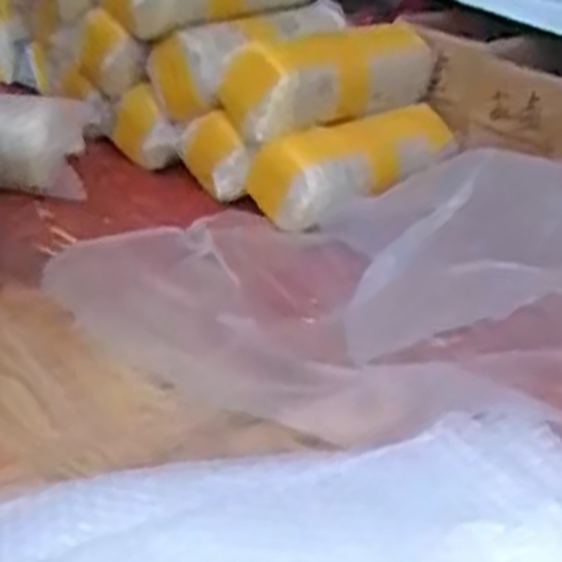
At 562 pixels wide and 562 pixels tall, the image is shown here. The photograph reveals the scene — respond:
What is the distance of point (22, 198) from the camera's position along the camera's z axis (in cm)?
95.2

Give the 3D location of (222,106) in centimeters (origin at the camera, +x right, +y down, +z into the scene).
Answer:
(-5.8, -17.2, 97.9)

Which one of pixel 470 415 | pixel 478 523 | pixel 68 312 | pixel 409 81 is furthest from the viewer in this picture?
pixel 409 81

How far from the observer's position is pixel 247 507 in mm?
502

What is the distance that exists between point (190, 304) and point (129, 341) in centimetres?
6.8

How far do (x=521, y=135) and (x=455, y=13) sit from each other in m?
0.254

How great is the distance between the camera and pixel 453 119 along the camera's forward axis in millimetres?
1111

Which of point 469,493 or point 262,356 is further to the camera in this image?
point 262,356

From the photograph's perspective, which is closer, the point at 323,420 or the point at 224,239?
the point at 323,420

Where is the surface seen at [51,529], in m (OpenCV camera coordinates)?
(-0.118, 0.128, 0.498)

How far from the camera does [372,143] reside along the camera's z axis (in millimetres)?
1029

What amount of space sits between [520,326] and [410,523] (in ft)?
1.243

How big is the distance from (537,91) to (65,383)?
544 mm

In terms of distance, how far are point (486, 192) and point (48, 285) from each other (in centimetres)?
36.8

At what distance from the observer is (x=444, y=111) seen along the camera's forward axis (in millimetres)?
1116

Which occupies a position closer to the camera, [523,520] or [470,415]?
[523,520]

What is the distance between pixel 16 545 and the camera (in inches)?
19.26

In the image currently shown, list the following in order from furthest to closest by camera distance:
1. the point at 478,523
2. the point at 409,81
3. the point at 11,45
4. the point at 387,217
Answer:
the point at 11,45 > the point at 409,81 > the point at 387,217 > the point at 478,523

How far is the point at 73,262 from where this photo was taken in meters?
0.791

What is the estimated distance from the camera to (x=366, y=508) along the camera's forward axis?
51.3 cm

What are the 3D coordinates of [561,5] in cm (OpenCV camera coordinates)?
(31.8, -31.3, 116.3)

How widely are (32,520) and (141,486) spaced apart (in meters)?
0.060

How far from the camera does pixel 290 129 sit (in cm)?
96.6
